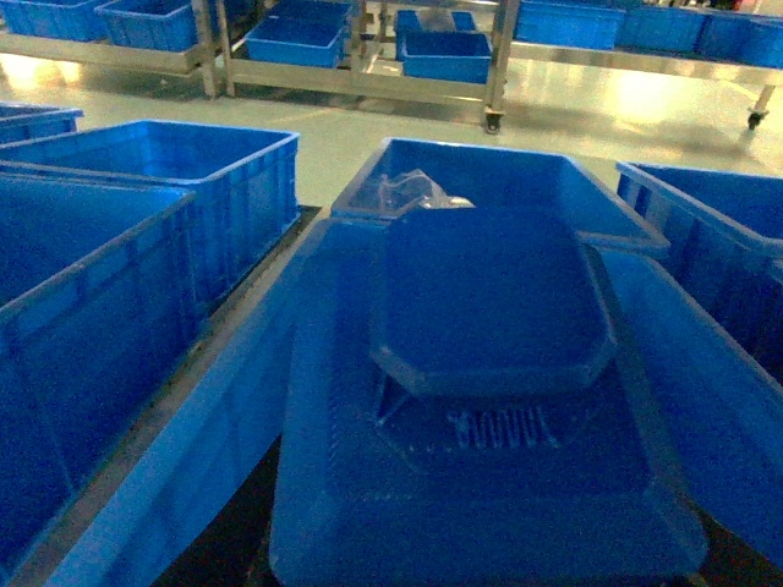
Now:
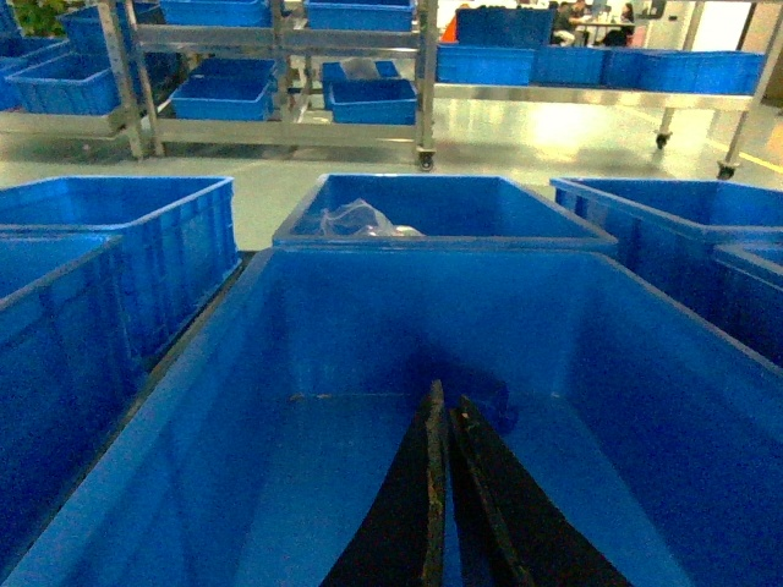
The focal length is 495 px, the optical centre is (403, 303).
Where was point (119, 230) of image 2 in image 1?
[193, 185]
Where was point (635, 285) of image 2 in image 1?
[675, 297]
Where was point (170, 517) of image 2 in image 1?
[226, 462]
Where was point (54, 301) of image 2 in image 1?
[137, 250]
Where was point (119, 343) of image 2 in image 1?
[187, 290]
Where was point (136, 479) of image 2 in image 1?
[203, 432]
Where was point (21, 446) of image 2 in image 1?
[105, 377]
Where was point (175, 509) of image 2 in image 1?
[230, 455]
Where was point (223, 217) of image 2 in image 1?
[286, 172]
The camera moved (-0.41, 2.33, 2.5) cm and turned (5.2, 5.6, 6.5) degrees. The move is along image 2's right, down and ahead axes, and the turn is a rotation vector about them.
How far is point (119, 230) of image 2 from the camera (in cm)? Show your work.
Same point in image 1: (193, 185)
Lens distortion: small
With the camera's turn undone = (193, 185) rotated by (-5.2, -5.6, -6.5) degrees = (127, 255)
Shift in y = 255 - 230 = 25 px
Pixels from centre = 255 - 303 = -48 px
Depth = (focal length × move down - pixels from centre × move ahead) / shift = (495 × 2.33 - (-48) × 2.5) / 25 = (1153.35 - (-120)) / 25 = 1273.35 / 25 = 50.9 cm
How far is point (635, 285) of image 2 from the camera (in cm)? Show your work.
Same point in image 1: (675, 297)
Lens distortion: small
With the camera's turn undone = (675, 297) rotated by (-5.2, -5.6, -6.5) degrees = (615, 314)
Shift in y = 314 - 285 = 29 px
Pixels from centre = 314 - 303 = 11 px
Depth = (focal length × move down - pixels from centre × move ahead) / shift = (495 × 2.33 - 11 × 2.5) / 29 = (1153.35 - 27.5) / 29 = 1125.85 / 29 = 38.8 cm
